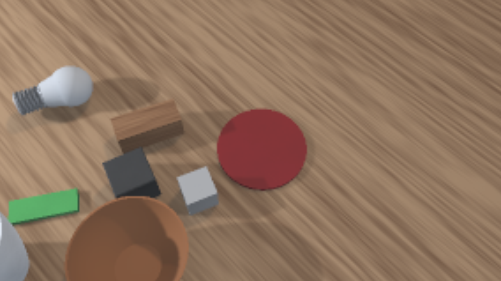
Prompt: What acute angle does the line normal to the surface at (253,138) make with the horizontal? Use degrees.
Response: 90°.

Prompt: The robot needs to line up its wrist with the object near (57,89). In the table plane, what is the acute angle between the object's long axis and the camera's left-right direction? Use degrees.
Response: 26°.

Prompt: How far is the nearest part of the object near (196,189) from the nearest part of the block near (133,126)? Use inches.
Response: 2 inches.

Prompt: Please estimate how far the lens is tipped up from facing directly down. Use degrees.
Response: 28°.

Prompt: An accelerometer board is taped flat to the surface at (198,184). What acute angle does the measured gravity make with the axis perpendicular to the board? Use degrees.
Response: 0°.

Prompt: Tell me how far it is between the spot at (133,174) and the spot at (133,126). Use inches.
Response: 2 inches.

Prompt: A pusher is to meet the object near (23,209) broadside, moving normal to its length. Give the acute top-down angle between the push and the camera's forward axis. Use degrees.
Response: 13°.

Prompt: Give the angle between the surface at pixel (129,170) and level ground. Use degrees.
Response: 0°.

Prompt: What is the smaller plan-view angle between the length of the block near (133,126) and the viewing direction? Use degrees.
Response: 64°.

